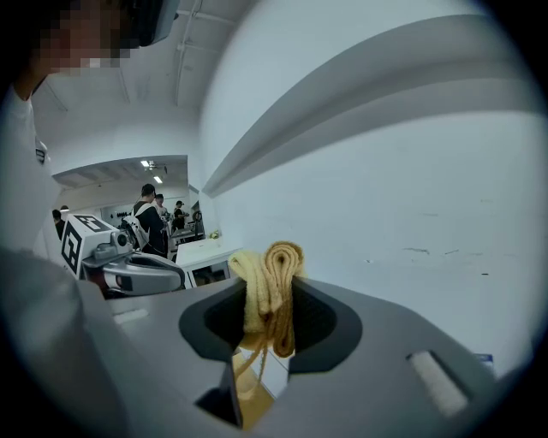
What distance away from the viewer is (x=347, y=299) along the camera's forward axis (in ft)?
0.20

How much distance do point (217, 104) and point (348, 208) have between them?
129.2cm

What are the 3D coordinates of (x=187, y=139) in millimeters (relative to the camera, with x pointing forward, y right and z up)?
(1794, -1514, 1348)

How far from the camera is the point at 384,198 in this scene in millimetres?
298

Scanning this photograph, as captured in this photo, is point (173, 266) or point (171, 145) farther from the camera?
point (171, 145)

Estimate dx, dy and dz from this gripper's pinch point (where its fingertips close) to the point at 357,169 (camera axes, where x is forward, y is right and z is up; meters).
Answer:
(0.240, 0.265, 0.197)

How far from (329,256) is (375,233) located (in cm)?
19.8

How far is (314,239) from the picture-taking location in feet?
1.71

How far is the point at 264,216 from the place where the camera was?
81.7cm

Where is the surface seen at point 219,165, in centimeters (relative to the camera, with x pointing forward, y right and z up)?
(93.3, -42.9, 40.1)

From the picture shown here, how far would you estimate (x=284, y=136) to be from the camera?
0.56m

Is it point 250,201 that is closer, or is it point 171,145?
point 250,201

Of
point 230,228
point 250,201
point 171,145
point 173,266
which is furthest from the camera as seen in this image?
point 171,145

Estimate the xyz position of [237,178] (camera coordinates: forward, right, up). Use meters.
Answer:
(1.082, -0.320, 0.333)

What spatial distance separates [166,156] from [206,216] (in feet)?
4.25

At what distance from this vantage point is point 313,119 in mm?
424

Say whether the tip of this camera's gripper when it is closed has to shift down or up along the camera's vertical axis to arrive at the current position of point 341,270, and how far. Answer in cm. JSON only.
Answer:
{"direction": "down", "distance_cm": 15.2}

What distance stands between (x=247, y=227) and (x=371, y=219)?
87.5 centimetres

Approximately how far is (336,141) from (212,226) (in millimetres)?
2160

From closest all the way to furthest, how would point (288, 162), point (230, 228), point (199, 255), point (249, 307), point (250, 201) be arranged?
point (249, 307)
point (288, 162)
point (250, 201)
point (199, 255)
point (230, 228)

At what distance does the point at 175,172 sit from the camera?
463.9 cm

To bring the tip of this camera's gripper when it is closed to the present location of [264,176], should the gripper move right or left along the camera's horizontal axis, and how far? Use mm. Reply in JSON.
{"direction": "left", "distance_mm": 53}

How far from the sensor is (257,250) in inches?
37.93

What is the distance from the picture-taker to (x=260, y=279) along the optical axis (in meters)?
0.08

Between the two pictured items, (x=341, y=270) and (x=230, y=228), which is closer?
(x=341, y=270)

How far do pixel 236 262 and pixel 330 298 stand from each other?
7.4cm

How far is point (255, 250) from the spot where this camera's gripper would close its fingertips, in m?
0.92
